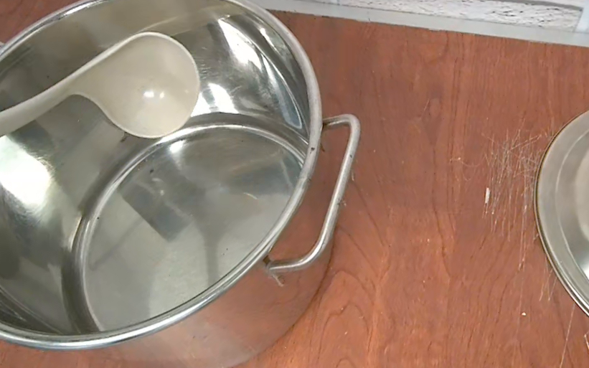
The estimated distance from the pot at (235, 336) to the point at (546, 310) is 26.8 cm.
The camera is separated from the point at (334, 282) by 44.4 cm.
In this image, the depth of the point at (178, 336) is roughly 29.8 cm.
